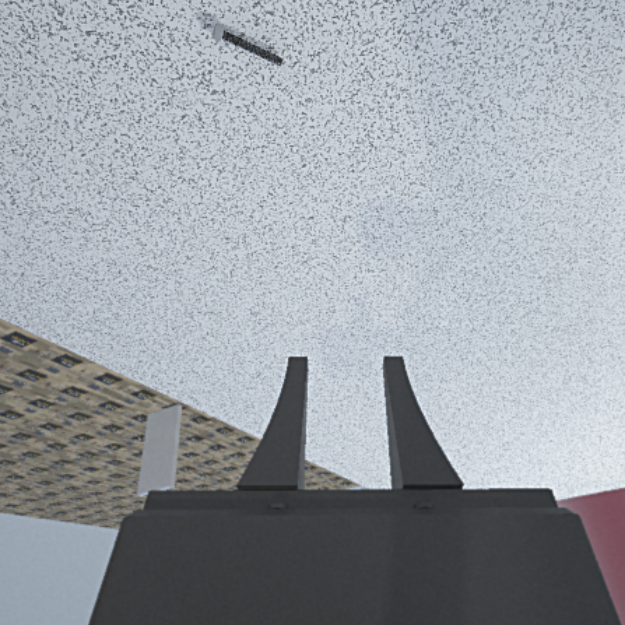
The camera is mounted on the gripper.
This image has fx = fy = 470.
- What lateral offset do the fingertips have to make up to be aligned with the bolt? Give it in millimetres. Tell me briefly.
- For the bolt: 42mm left.
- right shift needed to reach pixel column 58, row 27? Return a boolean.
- False
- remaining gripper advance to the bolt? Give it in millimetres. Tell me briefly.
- Still 120mm.
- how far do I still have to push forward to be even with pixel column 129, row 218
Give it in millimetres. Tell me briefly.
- Close to 137mm.
